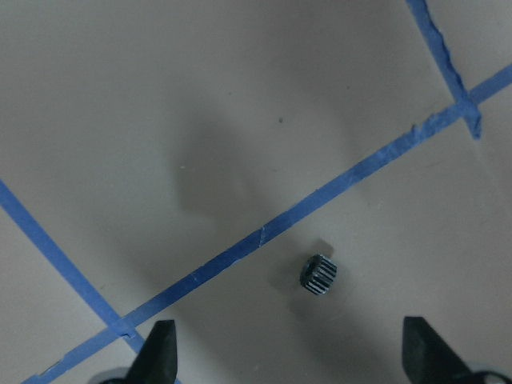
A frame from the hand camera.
Along the gripper's forward direction, how far do the fingertips have left to the small dark toothed bearing gear? Answer: About 5.8 centimeters.
Could you tell me the side and height adjustment to line the gripper up with the small dark toothed bearing gear? Answer: 2.3 centimeters right and 0.5 centimeters up.
